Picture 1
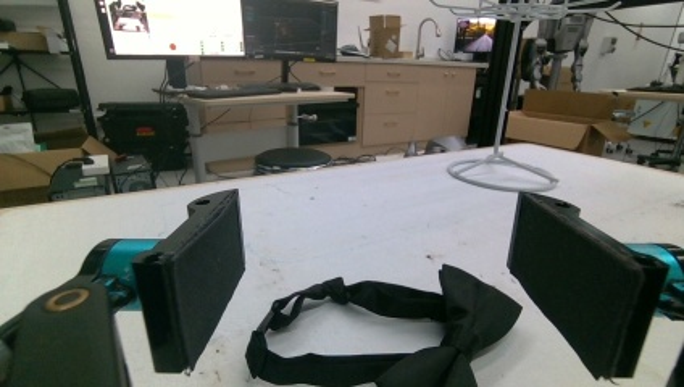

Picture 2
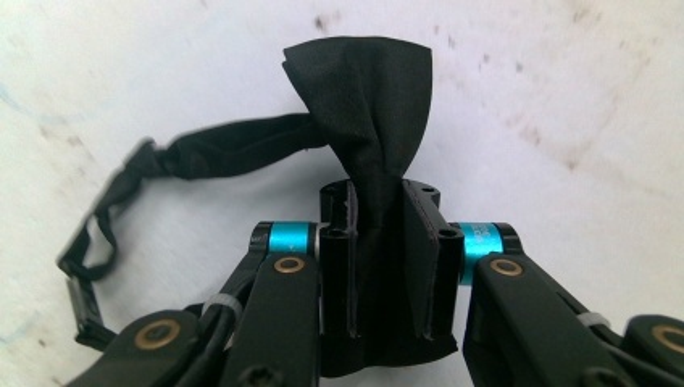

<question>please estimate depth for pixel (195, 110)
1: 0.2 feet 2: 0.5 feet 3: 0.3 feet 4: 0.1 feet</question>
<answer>2</answer>
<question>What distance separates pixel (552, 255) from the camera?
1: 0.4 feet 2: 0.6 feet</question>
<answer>1</answer>
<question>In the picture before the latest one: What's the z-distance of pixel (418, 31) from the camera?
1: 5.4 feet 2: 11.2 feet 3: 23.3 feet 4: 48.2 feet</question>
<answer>2</answer>
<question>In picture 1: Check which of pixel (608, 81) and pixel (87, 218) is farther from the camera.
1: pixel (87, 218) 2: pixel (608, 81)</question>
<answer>2</answer>
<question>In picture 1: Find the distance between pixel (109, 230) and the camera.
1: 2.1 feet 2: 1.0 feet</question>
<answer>2</answer>
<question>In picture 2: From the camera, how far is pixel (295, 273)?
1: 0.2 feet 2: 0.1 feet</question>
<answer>1</answer>
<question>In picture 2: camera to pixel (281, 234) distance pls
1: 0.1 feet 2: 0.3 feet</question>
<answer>2</answer>
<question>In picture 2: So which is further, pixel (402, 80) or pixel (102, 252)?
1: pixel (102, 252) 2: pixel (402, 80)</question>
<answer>1</answer>
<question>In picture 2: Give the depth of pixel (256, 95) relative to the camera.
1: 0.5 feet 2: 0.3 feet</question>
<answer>1</answer>
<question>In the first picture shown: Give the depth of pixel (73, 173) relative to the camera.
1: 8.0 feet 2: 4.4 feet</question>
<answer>2</answer>
